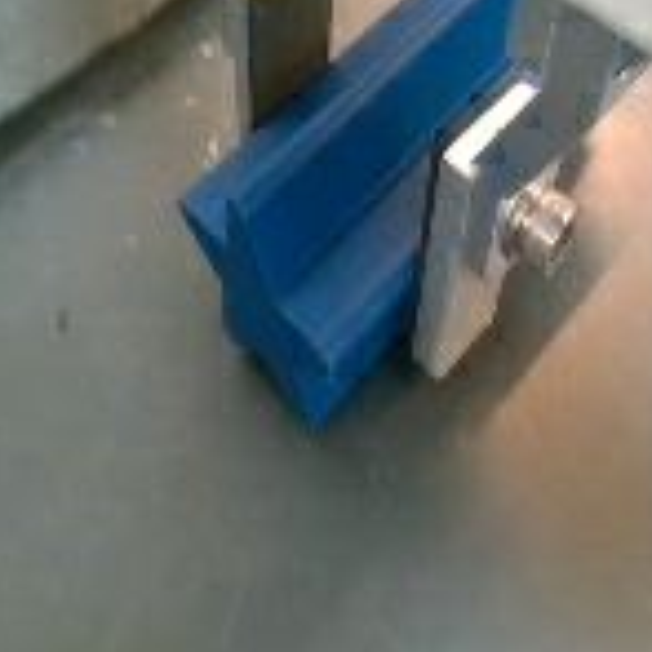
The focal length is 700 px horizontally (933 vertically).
Given the spot at pixel (197, 294) and the spot at pixel (583, 99), return the one farther from the camera.
=> The spot at pixel (197, 294)
Given the spot at pixel (618, 77) and the spot at pixel (113, 365), return the one farther from the camera.
=> The spot at pixel (113, 365)
Please tell me the depth of the spot at pixel (645, 121) as seen from the camera.
=> Approx. 18.4 centimetres
Calculate the distance from the spot at pixel (113, 365) to the spot at pixel (645, 121).
=> Approx. 14.2 centimetres
